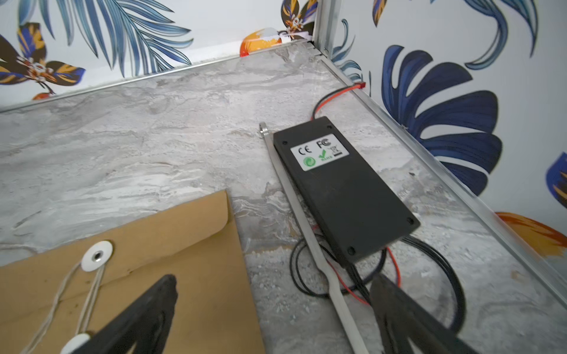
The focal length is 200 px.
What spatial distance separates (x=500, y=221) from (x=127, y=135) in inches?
17.28

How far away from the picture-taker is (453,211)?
0.651ft

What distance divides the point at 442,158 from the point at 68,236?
0.425m

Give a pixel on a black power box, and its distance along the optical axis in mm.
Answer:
(343, 186), 184 mm

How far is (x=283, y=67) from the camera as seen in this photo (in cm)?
36.1

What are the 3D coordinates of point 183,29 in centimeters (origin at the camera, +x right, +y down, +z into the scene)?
(-16.8, -24.8, 36.6)

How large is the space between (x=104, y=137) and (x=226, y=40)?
0.917 feet

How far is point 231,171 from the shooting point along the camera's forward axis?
0.228 m

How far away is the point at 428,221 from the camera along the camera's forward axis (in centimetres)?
19.2

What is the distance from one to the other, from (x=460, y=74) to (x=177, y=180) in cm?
32.8

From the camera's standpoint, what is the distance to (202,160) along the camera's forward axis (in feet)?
0.782

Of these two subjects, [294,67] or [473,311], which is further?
[294,67]

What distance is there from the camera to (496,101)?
0.192 metres

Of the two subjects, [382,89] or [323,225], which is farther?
[382,89]

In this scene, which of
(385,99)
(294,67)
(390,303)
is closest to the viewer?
(390,303)

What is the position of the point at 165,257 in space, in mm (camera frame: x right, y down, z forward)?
(-96, 69, 175)

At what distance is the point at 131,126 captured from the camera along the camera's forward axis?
0.278 meters

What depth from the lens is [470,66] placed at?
0.204m
